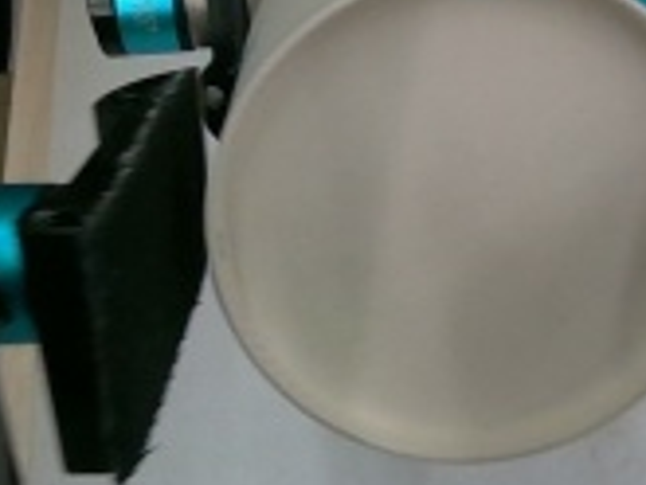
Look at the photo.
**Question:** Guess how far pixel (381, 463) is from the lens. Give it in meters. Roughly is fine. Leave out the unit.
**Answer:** 0.22

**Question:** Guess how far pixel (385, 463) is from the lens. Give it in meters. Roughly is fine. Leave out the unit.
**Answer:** 0.22

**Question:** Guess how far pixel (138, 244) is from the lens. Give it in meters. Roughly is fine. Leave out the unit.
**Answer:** 0.08

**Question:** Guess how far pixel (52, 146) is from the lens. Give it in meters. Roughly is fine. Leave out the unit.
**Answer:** 0.27

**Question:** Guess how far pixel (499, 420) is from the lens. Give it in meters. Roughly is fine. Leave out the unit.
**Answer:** 0.10

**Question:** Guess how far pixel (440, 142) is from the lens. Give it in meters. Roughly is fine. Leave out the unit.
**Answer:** 0.08

